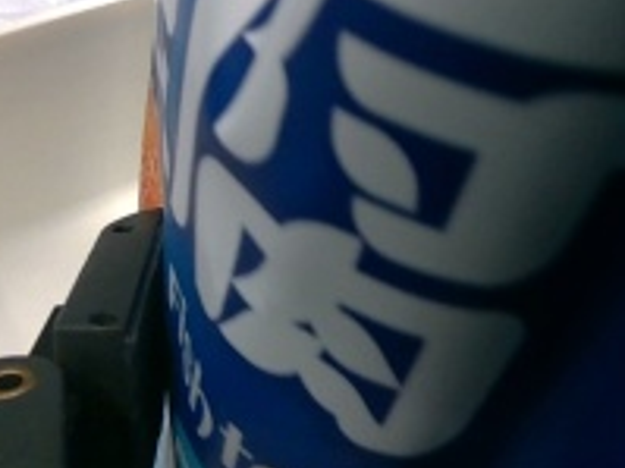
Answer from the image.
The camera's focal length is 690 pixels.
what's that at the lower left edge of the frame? It's a black mechanical part with small round holes, likely part of the gripper.
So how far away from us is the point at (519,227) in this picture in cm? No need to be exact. about 5 centimeters
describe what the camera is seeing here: A close-up of a blue surface with large pale East Asian characters and smaller English text, with black gripper parts at lower left and a pale surface behind.
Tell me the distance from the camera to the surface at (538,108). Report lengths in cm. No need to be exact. about 4 centimeters
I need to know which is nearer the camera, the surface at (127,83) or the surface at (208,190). the surface at (208,190)
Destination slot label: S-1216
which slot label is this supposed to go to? S-1216
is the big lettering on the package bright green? No, it's white or pale grey.
